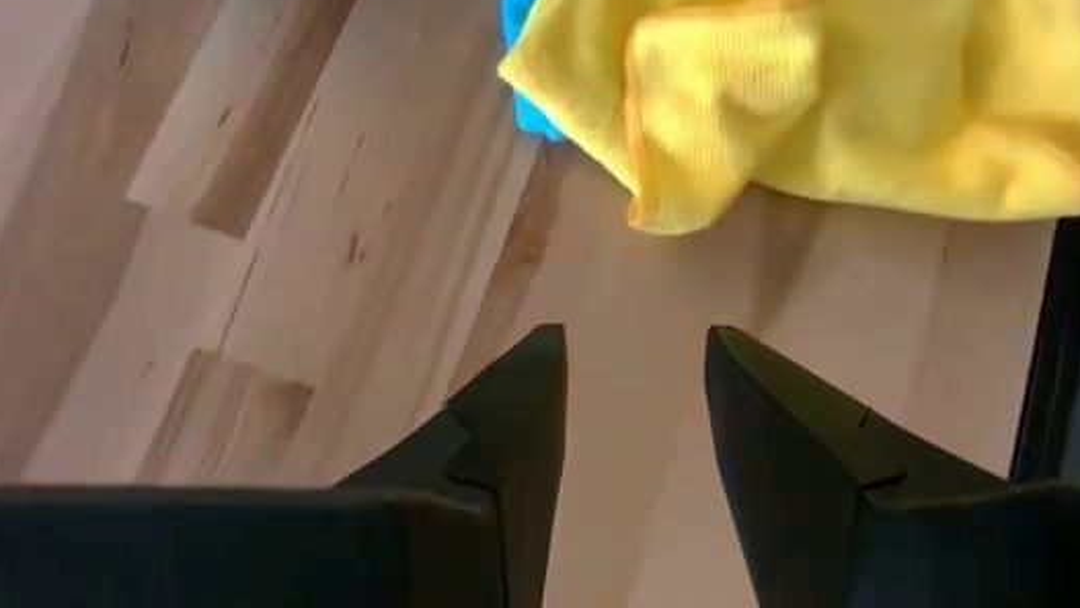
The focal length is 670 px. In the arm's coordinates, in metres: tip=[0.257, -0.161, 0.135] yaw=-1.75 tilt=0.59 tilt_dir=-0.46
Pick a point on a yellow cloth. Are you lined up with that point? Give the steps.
Yellow cloth: pixel (787, 40)
Spot straight below the gripper: (542, 378)
Gap right in the picture ~ 0.076 m
Gap up in the picture ~ 0.112 m
Picture right, in the arm's axes = (cos(yaw), sin(yaw)) = (cos(-1.75), sin(-1.75)) = (-0.178, -0.984)
Picture up, in the arm's axes = (-sin(yaw), cos(yaw)) = (0.984, -0.178)
Move = gap right * picture right + gap up * picture up = 0.076 * (-0.178, -0.984) + 0.112 * (0.984, -0.178) = (0.097, -0.095) m
Target = tip + move = (0.257, -0.161) + (0.097, -0.095) = (0.354, -0.256) m
Length of the move = sqrt(0.097**2 + (-0.095)**2) = 0.136 m
Lined up (within 0.02 m)? 0.136 >= 0.02, so no
